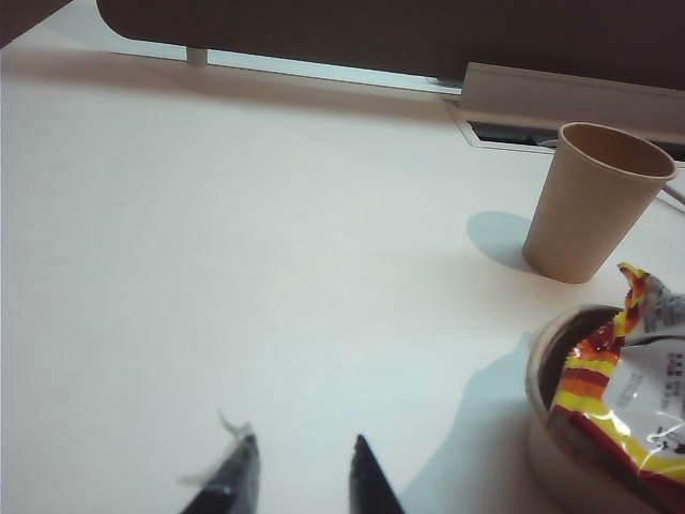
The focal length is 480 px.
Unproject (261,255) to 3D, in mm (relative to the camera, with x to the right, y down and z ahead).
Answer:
(-60, -2, 324)

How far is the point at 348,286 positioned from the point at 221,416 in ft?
0.386

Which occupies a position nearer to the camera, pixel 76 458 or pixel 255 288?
pixel 76 458

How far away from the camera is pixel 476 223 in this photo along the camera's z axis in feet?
1.311

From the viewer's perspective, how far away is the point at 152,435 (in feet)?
0.706

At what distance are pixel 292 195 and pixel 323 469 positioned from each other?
22.8 centimetres

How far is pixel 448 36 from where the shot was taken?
58.2 cm

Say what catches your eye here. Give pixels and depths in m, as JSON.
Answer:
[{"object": "box", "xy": [539, 368], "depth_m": 0.219}, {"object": "bag", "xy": [632, 395], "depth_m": 0.163}]

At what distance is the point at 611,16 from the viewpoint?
1.917 feet

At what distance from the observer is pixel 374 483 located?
0.084m

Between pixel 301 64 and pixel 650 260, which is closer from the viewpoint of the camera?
pixel 650 260

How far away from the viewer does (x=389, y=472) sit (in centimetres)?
21.8

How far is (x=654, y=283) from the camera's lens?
220 millimetres

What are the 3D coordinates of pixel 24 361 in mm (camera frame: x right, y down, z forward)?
(-157, 49, 234)

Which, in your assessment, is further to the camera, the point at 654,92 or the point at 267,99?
the point at 654,92

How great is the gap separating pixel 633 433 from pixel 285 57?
54.8 cm

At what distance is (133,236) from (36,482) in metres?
0.165

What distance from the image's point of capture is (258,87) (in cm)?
56.1
